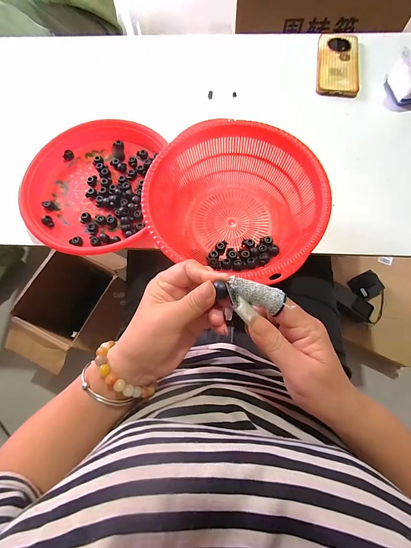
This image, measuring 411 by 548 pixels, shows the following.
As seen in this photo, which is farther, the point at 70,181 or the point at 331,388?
the point at 70,181

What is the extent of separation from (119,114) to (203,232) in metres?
0.552

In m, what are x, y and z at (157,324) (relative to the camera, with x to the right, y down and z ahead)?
(-0.039, 0.042, 0.210)

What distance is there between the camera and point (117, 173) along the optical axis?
1.450 ft

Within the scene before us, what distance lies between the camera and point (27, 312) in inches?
25.15

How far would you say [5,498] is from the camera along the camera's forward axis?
0.638ft

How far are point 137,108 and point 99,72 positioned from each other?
0.386 ft

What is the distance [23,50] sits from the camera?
0.593 metres

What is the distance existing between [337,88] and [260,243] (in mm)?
355

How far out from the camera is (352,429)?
194mm

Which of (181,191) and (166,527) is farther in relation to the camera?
(181,191)

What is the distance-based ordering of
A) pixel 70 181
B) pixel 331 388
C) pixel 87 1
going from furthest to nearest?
pixel 87 1 > pixel 70 181 > pixel 331 388

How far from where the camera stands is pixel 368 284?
78.2 cm

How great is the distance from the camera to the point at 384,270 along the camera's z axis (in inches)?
32.24

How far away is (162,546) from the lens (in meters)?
0.130

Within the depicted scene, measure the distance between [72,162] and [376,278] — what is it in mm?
866

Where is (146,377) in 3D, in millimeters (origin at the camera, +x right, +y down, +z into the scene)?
(-55, 97, 239)

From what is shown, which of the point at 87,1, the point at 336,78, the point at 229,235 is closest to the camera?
the point at 229,235

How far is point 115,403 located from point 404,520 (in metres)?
0.222

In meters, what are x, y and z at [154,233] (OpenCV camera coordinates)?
(-0.063, -0.050, 0.315)

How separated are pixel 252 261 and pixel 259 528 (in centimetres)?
27.6

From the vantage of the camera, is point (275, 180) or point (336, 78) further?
point (336, 78)

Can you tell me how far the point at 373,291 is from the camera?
782mm
